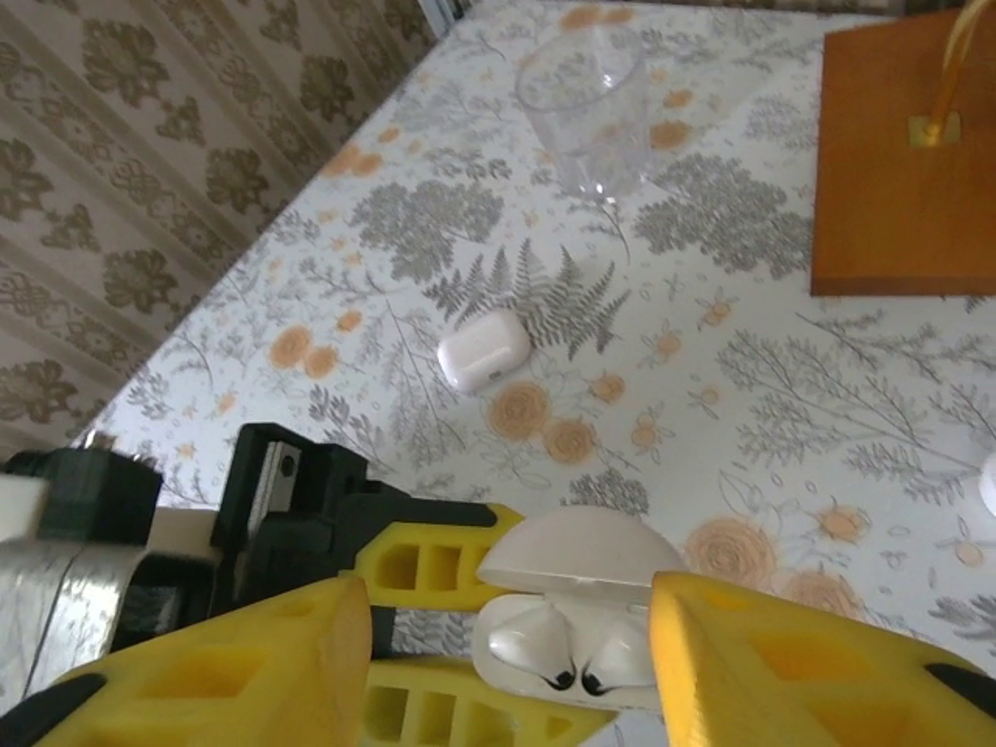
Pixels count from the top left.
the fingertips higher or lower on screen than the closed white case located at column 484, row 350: Lower.
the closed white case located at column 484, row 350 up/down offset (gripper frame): Down: 7.9 cm.
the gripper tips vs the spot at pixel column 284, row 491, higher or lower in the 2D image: Lower.
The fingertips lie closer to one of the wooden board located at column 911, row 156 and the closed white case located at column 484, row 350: the closed white case.
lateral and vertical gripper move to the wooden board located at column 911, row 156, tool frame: Right: 23.6 cm, then up: 3.9 cm.
